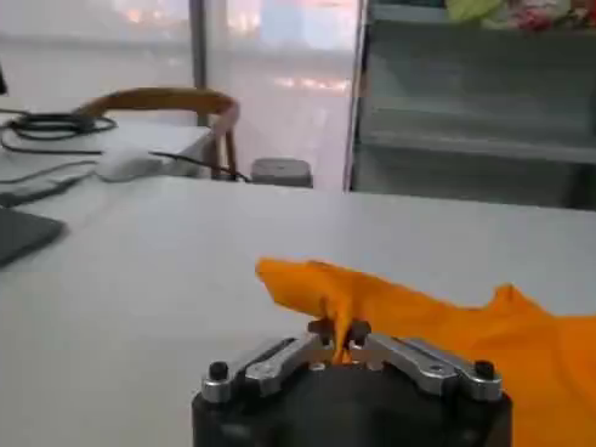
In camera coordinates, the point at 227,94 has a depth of 185.6 centimetres.
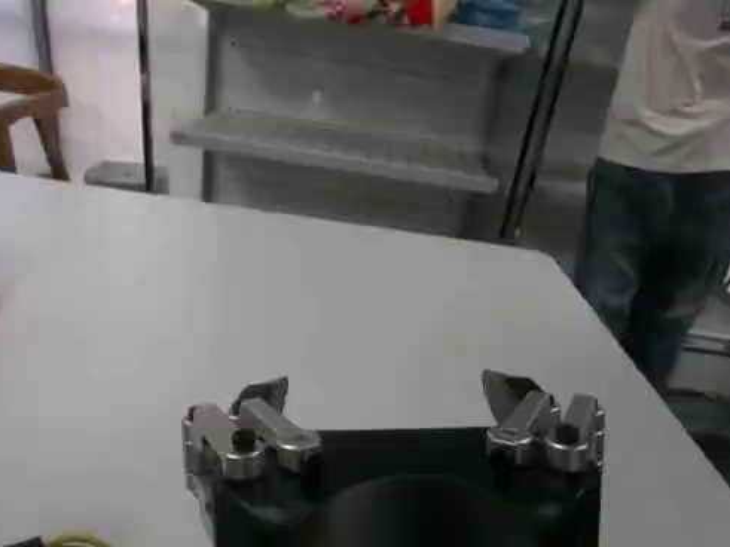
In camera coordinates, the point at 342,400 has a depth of 35.7 centimetres.
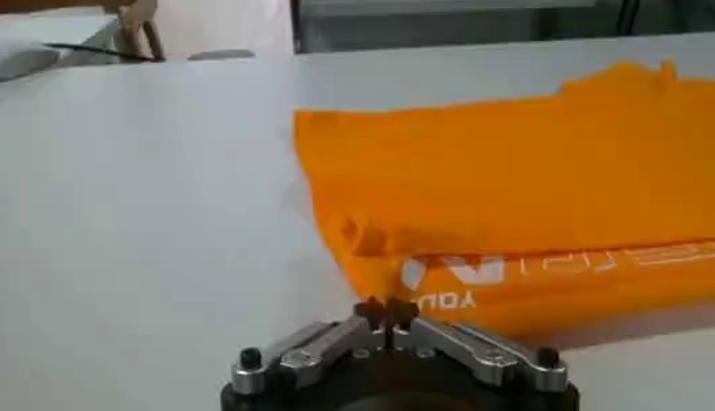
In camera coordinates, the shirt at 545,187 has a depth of 33.8 centimetres.
